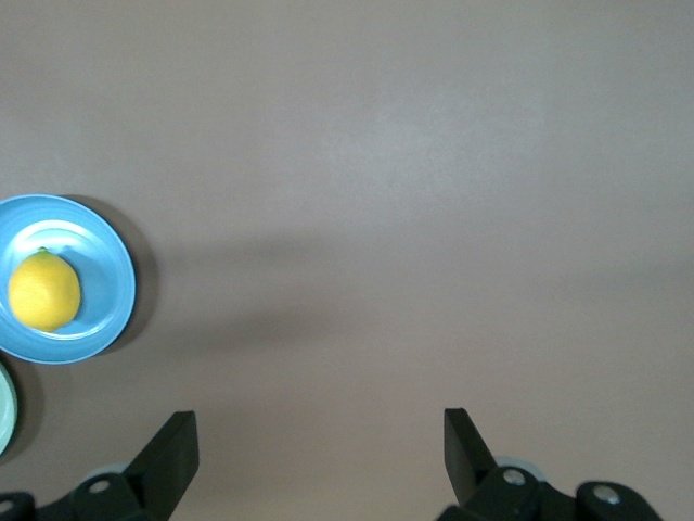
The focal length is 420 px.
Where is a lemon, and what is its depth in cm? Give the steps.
Pixel: (45, 293)
Edge pixels: (24, 323), (65, 262)
Size in pixels = √((65 - 24)² + (323 - 262)²) = 73 px
True size ≈ 7.6 cm
Distance from the camera = focal length · true size / size in pixels = 420 · 7.6 / 73 = 43.7 cm
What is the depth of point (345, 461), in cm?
55.0
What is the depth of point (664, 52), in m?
0.476
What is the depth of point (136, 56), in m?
0.464
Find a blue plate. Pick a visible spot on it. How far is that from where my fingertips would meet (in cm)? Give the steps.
Where the fingertips would meet: pixel (322, 415), depth ≈ 16.4 cm
Blue plate: pixel (56, 223), depth ≈ 48.6 cm
Forward = object depth - fingertip depth = 48.6 - 16.4 = 32.2 cm
Right of the fingertips ≈ -33.1 cm
Down from the fingertips ≈ -10.5 cm
Straight-line distance = √(forward² + right² + down²) = √(32.2² + (-33.1)² + (-10.5)²) = 47.4 cm
